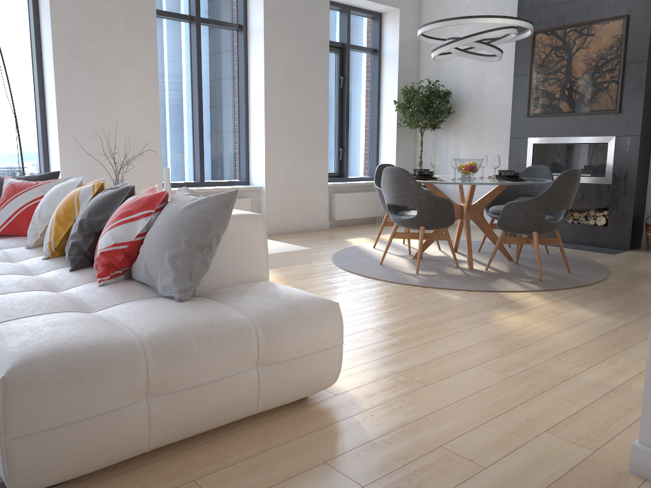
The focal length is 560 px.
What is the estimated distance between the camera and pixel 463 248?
603 cm

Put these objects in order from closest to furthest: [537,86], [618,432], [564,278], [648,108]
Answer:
[618,432], [564,278], [648,108], [537,86]

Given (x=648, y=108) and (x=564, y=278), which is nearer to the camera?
(x=564, y=278)

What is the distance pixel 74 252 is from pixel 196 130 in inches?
159

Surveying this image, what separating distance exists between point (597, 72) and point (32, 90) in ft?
19.0

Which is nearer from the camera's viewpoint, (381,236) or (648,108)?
(648,108)

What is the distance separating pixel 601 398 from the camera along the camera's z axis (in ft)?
7.67

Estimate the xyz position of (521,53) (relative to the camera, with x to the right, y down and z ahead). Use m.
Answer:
(2.33, -2.27, 6.70)

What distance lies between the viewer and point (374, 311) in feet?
11.9

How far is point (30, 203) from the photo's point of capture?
147 inches

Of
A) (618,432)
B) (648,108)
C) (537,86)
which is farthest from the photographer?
(537,86)

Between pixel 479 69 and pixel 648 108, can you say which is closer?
pixel 648 108

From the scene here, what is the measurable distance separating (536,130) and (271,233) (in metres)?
3.38

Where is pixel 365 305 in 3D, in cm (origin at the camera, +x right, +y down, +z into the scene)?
(26, 41, 375)

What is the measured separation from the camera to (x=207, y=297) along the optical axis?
229cm

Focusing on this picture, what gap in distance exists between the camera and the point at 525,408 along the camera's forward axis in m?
2.24

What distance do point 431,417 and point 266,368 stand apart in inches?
26.1

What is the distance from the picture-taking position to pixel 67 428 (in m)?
1.59

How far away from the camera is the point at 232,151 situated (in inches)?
273

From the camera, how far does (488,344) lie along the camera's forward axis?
3002 millimetres

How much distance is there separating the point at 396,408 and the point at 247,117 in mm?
5277

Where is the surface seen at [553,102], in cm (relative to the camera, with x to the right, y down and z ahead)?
(261, -162, 645)

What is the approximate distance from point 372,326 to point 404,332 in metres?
0.20
